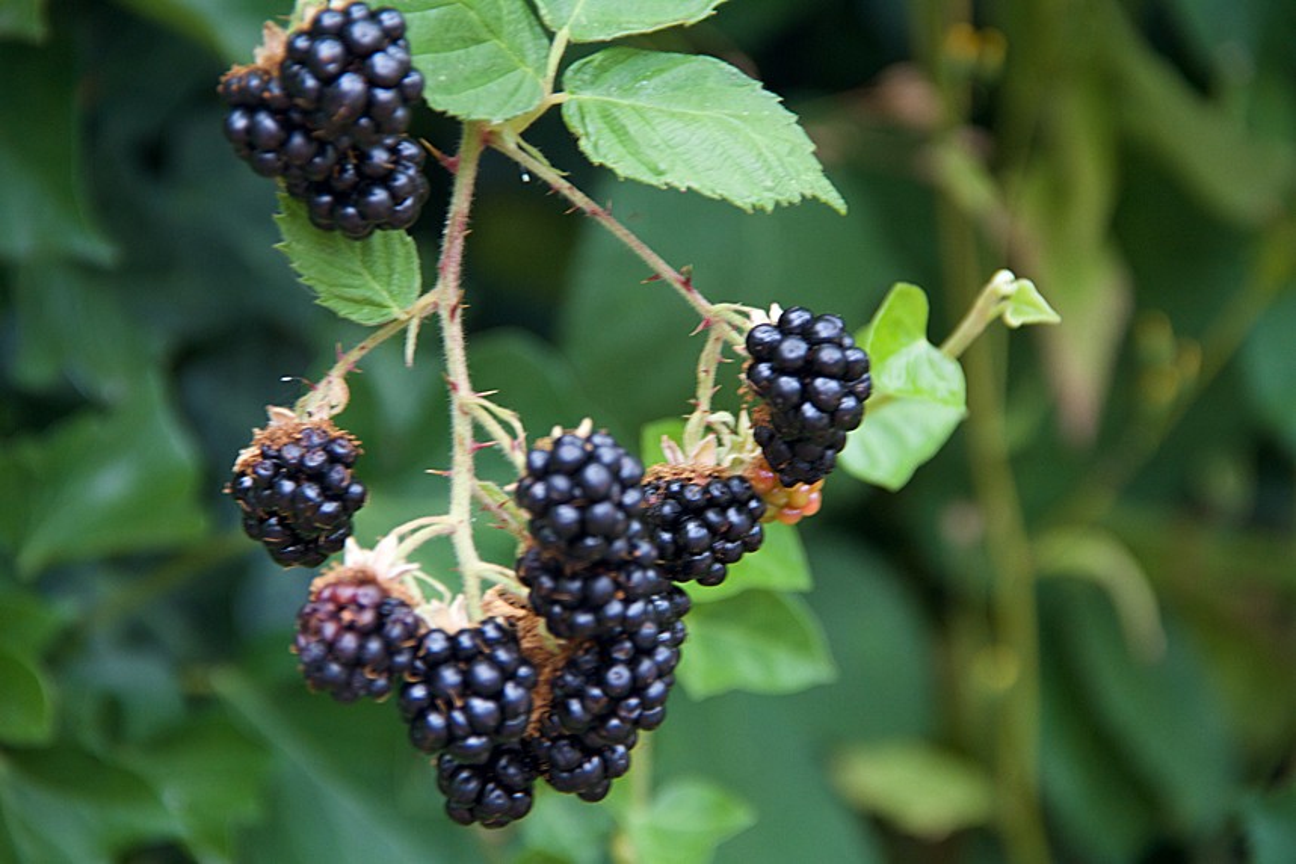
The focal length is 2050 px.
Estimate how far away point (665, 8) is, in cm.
27.3
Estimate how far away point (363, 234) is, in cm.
26.4
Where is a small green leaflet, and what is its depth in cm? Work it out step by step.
Pixel: (692, 127)
Edges: (565, 82), (843, 203)
Apparent size = sqrt((843 - 565)^2 + (203 - 82)^2) = 303 px
Physical size ≈ 4.0 cm
Depth = focal length * physical size / apparent size = 2050 * 4.0 / 303 = 27.1 cm
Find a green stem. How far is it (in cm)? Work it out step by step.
Pixel: (461, 363)
Edges: (465, 127), (470, 617)
Apparent size = sqrt((470 - 465)^2 + (617 - 127)^2) = 490 px
Physical size ≈ 6.2 cm
Depth = focal length * physical size / apparent size = 2050 * 6.2 / 490 = 25.9 cm
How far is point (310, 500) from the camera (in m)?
0.255
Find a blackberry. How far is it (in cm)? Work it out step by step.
Pixel: (805, 391)
Edges: (805, 482), (807, 310)
Apparent size = sqrt((807 - 805)^2 + (482 - 310)^2) = 172 px
Physical size ≈ 2.2 cm
Depth = focal length * physical size / apparent size = 2050 * 2.2 / 172 = 26.2 cm
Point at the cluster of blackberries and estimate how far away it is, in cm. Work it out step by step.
Pixel: (595, 607)
Edges: (586, 435), (604, 795)
Apparent size = sqrt((604 - 586)^2 + (795 - 435)^2) = 360 px
Physical size ≈ 4.3 cm
Depth = focal length * physical size / apparent size = 2050 * 4.3 / 360 = 24.5 cm
